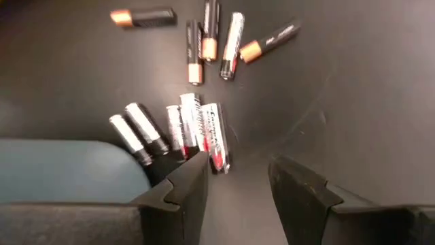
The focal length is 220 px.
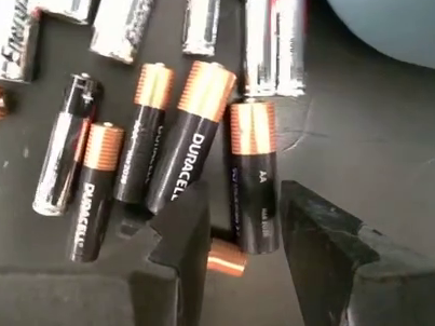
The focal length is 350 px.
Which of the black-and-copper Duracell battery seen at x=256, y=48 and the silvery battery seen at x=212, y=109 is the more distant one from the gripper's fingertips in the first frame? The black-and-copper Duracell battery.
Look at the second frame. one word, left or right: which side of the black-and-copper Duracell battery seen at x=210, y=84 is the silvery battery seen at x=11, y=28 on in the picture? Left.
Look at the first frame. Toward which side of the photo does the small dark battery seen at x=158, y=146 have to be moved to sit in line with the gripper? Right.
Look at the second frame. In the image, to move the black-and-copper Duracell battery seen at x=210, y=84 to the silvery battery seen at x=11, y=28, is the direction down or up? Up.
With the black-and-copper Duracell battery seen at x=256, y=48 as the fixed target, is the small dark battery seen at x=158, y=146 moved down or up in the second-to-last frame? Up.
